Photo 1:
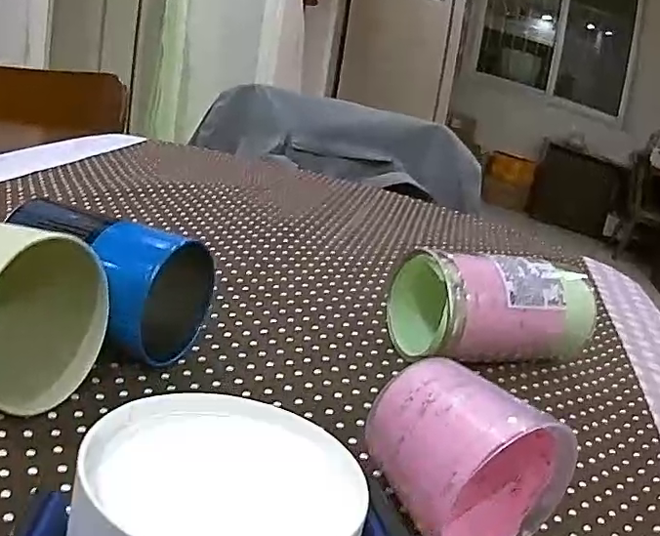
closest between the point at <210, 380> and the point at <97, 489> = the point at <97, 489>
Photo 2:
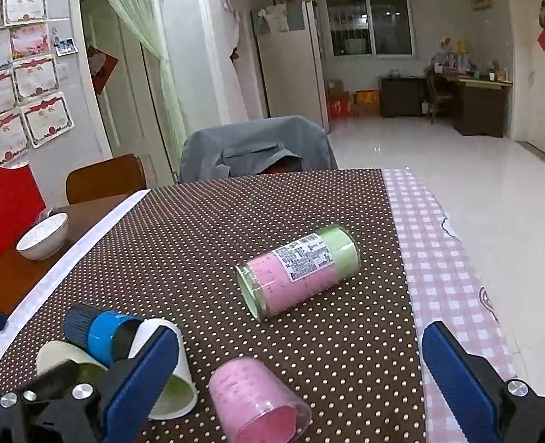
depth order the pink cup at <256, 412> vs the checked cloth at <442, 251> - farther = the checked cloth
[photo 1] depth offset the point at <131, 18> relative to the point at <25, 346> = 1989 mm
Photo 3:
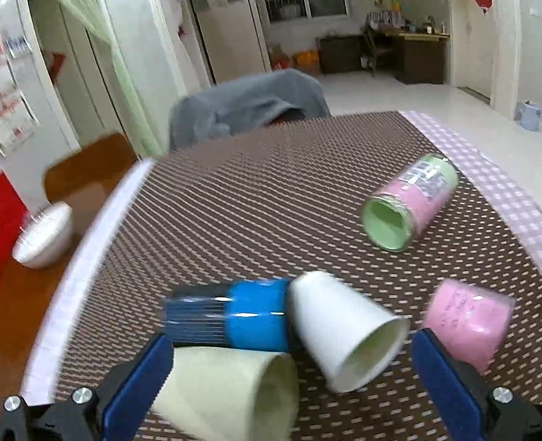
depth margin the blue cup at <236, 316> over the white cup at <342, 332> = 29 mm
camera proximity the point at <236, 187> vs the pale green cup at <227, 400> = the pale green cup at <227, 400>
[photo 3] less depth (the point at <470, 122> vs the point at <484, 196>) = the point at <484, 196>
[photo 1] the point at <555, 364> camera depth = 402 mm
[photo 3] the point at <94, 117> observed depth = 1867 mm
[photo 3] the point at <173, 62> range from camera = 1885 mm
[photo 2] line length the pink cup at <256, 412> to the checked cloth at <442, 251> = 328 mm
